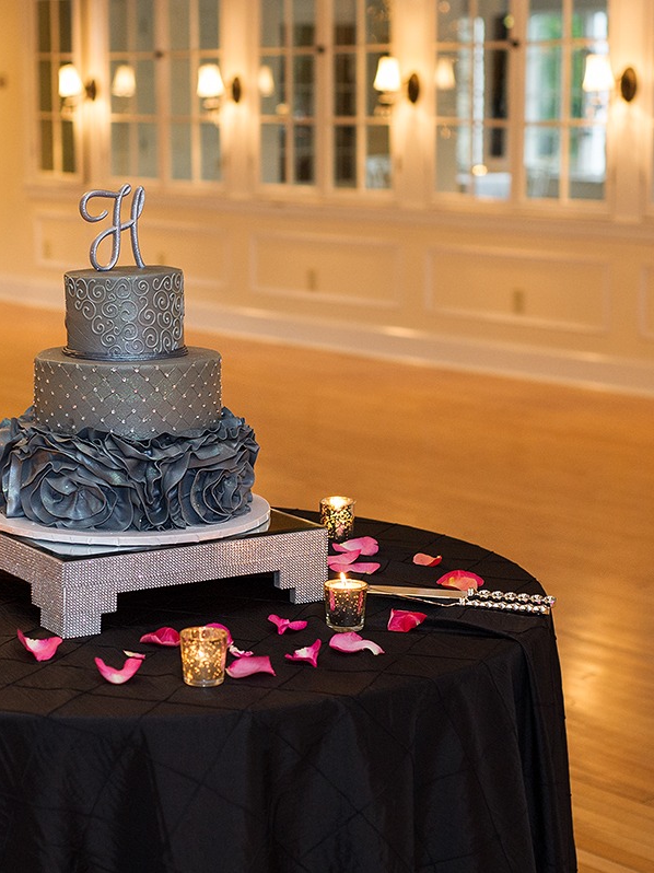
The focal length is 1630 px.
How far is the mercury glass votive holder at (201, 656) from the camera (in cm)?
179.2
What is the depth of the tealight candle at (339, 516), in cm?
246.1
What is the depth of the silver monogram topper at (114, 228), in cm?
214.5
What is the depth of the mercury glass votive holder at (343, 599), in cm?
198.9
